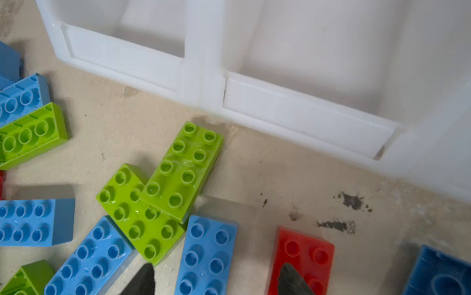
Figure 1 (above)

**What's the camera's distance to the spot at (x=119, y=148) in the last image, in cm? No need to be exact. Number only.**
18

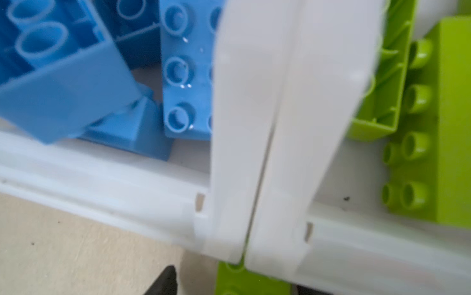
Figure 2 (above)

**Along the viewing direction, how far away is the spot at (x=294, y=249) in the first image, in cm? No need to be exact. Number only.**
14

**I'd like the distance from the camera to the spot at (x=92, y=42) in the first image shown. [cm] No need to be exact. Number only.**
15

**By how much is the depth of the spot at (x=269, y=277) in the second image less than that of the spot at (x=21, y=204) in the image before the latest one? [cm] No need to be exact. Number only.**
6

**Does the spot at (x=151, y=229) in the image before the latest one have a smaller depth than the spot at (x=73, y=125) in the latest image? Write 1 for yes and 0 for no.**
0

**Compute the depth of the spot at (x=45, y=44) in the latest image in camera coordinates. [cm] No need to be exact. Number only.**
6

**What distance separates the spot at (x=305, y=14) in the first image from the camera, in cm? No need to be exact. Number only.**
18

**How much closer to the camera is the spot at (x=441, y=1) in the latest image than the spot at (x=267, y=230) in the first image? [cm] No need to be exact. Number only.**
5

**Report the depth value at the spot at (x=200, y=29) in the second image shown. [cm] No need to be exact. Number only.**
8

